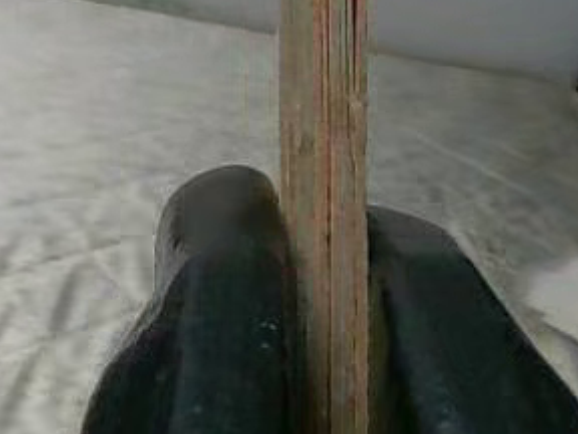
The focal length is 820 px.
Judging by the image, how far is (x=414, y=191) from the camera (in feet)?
3.338

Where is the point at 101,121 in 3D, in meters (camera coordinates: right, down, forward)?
(-0.234, -0.119, 1.010)

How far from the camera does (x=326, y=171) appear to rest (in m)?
0.074

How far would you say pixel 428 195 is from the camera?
3.343 feet

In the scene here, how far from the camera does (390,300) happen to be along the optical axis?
70mm

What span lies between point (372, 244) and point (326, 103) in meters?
0.014

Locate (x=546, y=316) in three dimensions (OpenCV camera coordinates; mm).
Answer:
(214, 82, 700)

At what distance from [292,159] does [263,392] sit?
0.028m

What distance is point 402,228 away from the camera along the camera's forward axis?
80mm

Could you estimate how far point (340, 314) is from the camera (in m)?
0.073

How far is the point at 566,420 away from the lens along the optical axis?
0.063m

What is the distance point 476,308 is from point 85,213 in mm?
795

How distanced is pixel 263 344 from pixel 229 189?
25 mm

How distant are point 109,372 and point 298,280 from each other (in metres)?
0.020

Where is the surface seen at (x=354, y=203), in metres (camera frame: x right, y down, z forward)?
(0.006, -0.001, 0.073)

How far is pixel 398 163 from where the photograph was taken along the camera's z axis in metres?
1.076

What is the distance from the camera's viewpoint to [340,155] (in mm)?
73
